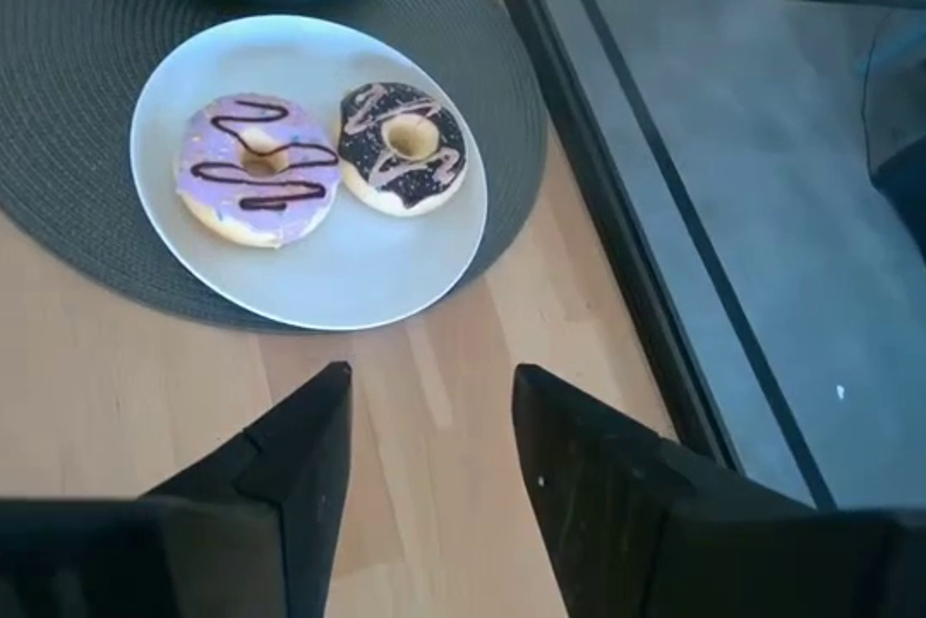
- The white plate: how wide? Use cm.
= 19.5
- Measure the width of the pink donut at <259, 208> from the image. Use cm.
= 7.6
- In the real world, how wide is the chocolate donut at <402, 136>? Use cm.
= 7.5
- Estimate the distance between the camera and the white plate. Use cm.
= 30.8
